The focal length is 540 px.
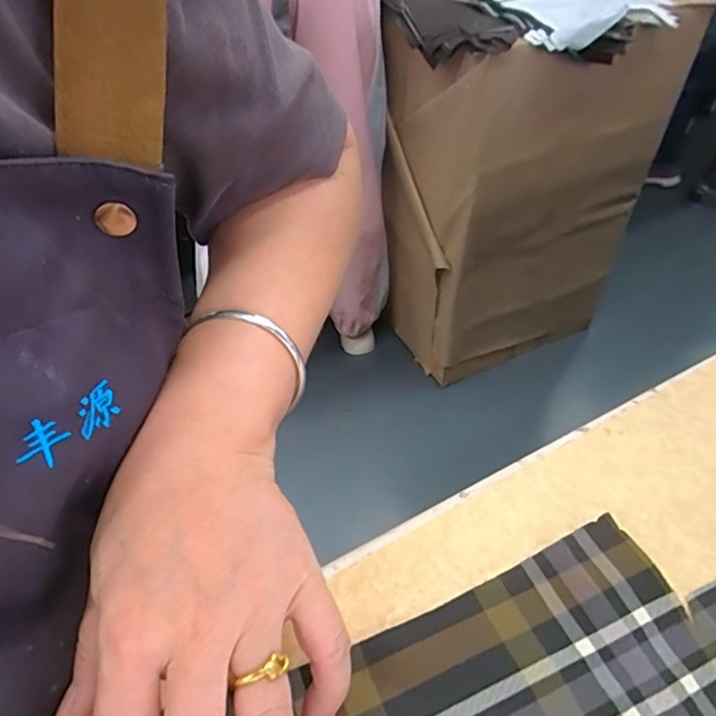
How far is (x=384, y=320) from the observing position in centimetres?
143.6

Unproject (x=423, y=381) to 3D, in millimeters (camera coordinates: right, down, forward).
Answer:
(169, 62, 1410)

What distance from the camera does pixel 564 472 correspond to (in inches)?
10.86

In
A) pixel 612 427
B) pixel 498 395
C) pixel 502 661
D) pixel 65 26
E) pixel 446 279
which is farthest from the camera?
pixel 498 395

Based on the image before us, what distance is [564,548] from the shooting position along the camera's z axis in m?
0.245

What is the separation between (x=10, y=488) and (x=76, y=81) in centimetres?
12.4

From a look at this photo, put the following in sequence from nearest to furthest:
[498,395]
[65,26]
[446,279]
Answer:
[65,26]
[446,279]
[498,395]

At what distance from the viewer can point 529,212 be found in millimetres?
1040

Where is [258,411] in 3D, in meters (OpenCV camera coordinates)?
(-0.041, 0.022, 0.219)

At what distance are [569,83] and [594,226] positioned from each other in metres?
0.396

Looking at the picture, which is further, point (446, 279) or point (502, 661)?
point (446, 279)

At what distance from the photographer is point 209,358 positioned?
222 millimetres

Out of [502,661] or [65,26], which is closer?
[65,26]

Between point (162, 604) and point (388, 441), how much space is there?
1.262 m

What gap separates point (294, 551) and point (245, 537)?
20 millimetres

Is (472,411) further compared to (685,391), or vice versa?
(472,411)

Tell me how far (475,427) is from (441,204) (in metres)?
0.603

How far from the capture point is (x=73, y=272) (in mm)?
167

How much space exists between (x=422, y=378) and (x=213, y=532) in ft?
4.074

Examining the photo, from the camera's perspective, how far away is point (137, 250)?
18.0 cm

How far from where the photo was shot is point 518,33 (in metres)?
0.827

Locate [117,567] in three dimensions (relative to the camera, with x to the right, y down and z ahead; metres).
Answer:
(-0.083, 0.072, 0.182)

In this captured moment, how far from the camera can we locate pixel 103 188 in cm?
16.1
